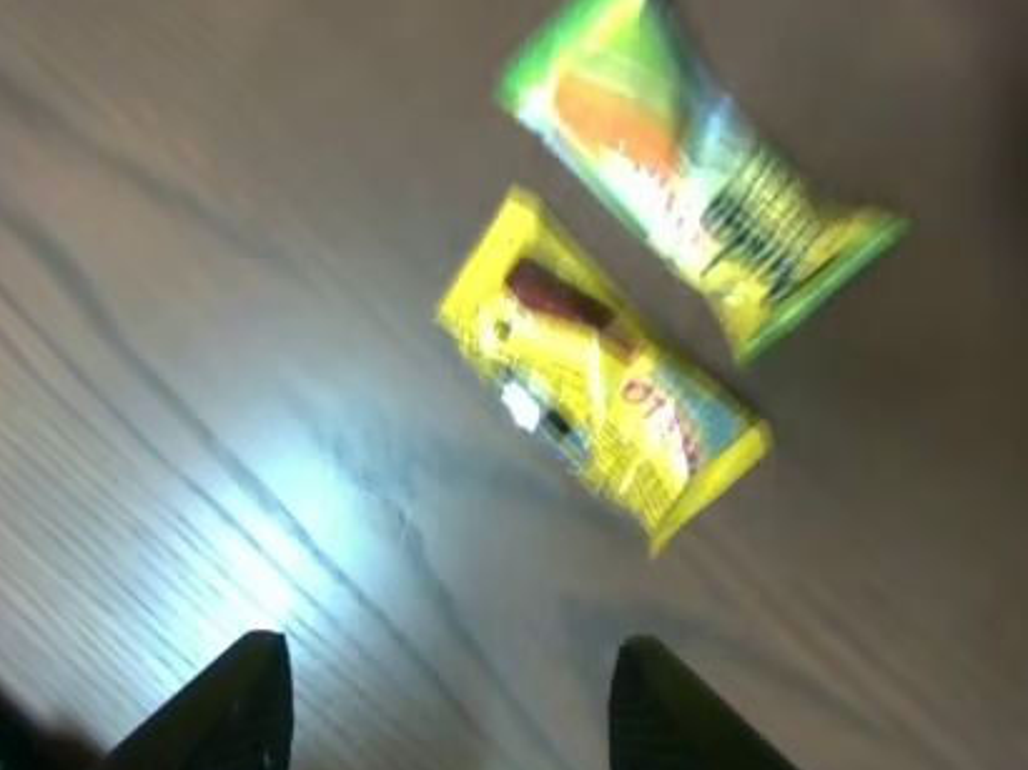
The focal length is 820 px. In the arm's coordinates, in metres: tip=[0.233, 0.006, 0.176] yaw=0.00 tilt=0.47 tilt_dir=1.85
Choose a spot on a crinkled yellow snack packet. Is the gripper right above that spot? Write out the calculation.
Crinkled yellow snack packet: at (658, 440)
Where the gripper would land: (517, 484)
Gap right in the image ≈ 0.045 m
Gap up in the image ≈ 0.017 m
Image right, in the arm's axes = (cos(yaw), sin(yaw)) = (cos(0.00), sin(0.00)) = (1.000, 0.000)
Image up, in the arm's axes = (-sin(yaw), cos(yaw)) = (0.000, 1.000)
Move = gap right * image right + gap up * image up = 0.045 * (1.000, 0.000) + 0.017 * (0.000, 1.000) = (0.045, 0.017) m
New position = tip + move = (0.233, 0.006) + (0.045, 0.017) = (0.278, 0.023) m
Length of the move = sqrt(0.045^2 + 0.017^2) = 0.048 m
Lined up (within 0.02 m)? 0.048 >= 0.02, so no
